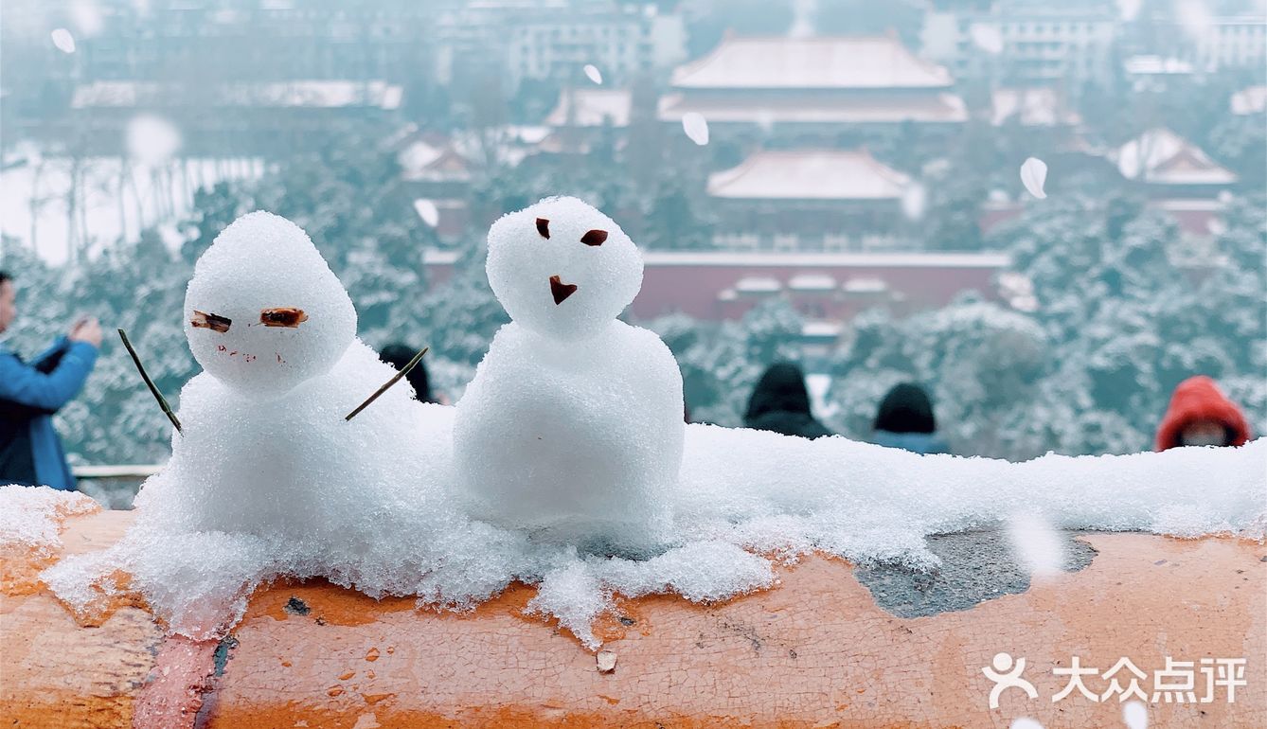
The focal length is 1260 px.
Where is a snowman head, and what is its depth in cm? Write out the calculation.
Pixel: (266, 309)
Edge pixels: (242, 216), (288, 391)
Size in pixels = √((288 - 242)² + (391 - 216)²) = 181 px
True size ≈ 10.2 cm
Depth = focal length × true size / size in pixels = 1260 × 10.2 / 181 = 71.0 cm
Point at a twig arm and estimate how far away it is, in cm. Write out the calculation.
Pixel: (150, 382)
Edge pixels: (119, 329), (180, 431)
Size in pixels = √((180 - 119)² + (431 - 329)²) = 119 px
True size ≈ 6.8 cm
Depth = focal length × true size / size in pixels = 1260 × 6.8 / 119 = 72.0 cm
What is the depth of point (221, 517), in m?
0.74
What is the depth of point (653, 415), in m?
0.77
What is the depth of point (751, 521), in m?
0.80
